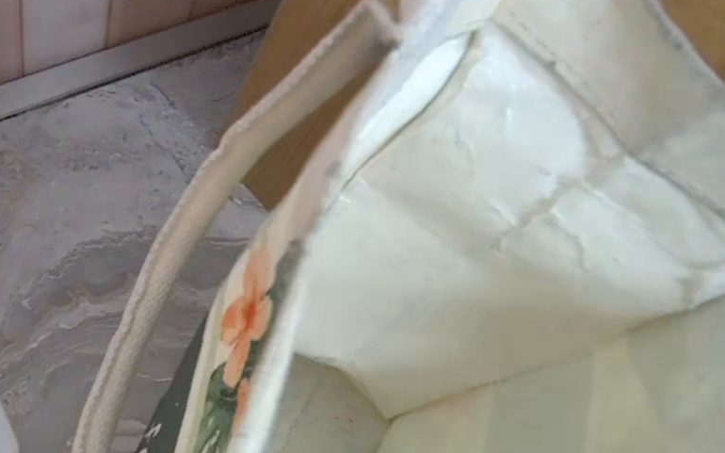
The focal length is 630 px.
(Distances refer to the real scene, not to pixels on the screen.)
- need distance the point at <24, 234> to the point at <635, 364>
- ~295 mm
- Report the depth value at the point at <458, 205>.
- ~254 mm
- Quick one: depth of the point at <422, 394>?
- ~355 mm
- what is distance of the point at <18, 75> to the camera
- ~395 mm
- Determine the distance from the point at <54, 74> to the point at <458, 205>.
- ~291 mm
